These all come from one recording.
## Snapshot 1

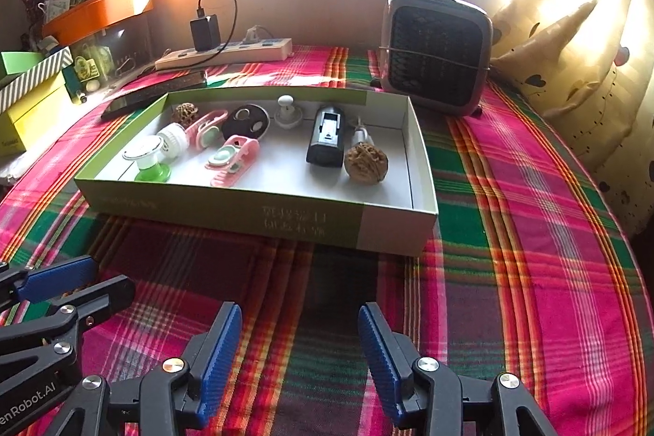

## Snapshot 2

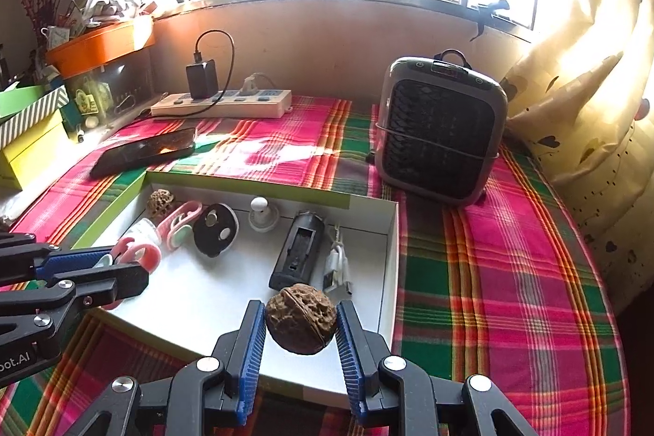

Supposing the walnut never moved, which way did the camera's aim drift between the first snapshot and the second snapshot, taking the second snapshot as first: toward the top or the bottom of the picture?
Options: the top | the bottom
the bottom
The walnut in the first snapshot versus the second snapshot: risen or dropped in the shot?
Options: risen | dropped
risen
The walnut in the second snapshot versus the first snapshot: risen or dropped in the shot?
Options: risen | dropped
dropped
